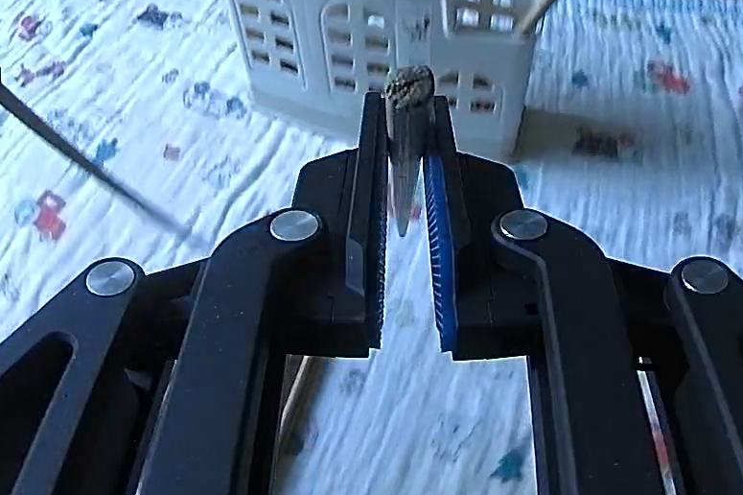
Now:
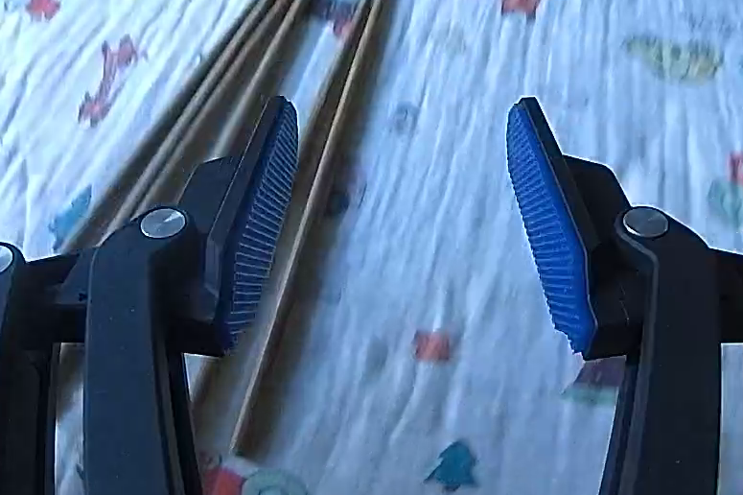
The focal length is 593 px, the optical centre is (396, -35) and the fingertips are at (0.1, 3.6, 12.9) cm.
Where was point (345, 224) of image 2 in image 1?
[299, 462]
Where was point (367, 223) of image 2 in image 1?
[316, 463]
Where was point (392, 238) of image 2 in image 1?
[335, 477]
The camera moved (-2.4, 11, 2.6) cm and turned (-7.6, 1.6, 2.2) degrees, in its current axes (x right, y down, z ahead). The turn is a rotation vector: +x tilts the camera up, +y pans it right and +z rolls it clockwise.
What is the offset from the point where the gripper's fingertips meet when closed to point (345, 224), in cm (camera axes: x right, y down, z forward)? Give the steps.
Same point in image 1: (299, 462)
Lens distortion: too large to triangulate
Depth by eye: about 20.5 cm
Right of the camera: about -1.9 cm
Down from the camera: about 9.6 cm
From the fingertips = (right, down, depth) - fingertips = (-1.9, 9.6, 20.5) - (0.1, 3.6, 12.9) = (-2.0, 6.0, 7.6) cm
Between the fingers? no
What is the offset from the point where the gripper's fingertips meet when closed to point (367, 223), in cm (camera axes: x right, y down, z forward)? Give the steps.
Same point in image 1: (316, 463)
Lens distortion: too large to triangulate
Depth by eye: about 20.6 cm
Right of the camera: about -1.1 cm
Down from the camera: about 9.6 cm
From the fingertips = (right, down, depth) - fingertips = (-1.1, 9.6, 20.6) - (0.1, 3.6, 12.9) = (-1.2, 6.0, 7.7) cm
Between the fingers? no
